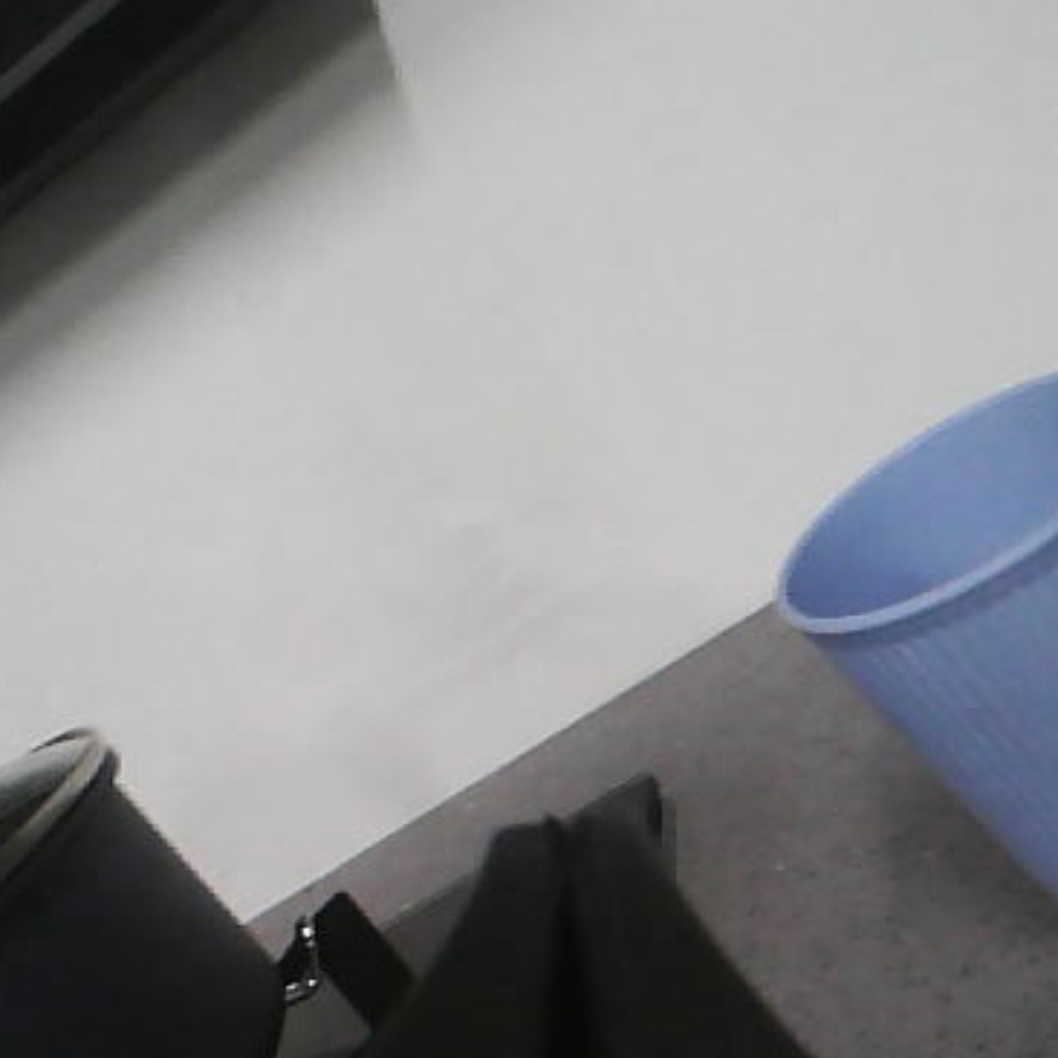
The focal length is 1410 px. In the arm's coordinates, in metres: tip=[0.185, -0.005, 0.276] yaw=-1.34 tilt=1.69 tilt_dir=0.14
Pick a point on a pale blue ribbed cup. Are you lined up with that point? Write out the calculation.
Pale blue ribbed cup: at (1027, 582)
Going straight down, the gripper lands: below the picture
Offset right in the picture ≈ 0.061 m
Offset up in the picture ≈ 0.121 m
Picture right, in the arm's axes = (cos(yaw), sin(yaw)) = (cos(-1.34), sin(-1.34)) = (0.229, -0.973)
Picture up, in the arm's axes = (-sin(yaw), cos(yaw)) = (0.973, 0.229)
Move = offset right × picture right + offset up × picture up = 0.061 × (0.229, -0.973) + 0.121 × (0.973, 0.229) = (0.132, -0.032) m
Target = tip + move = (0.185, -0.005) + (0.132, -0.032) = (0.317, -0.037) m
Length of the move = √(0.132² + (-0.032)²) = 0.136 m
Lined up (within 0.02 m)? 0.136 ≥ 0.02, so no
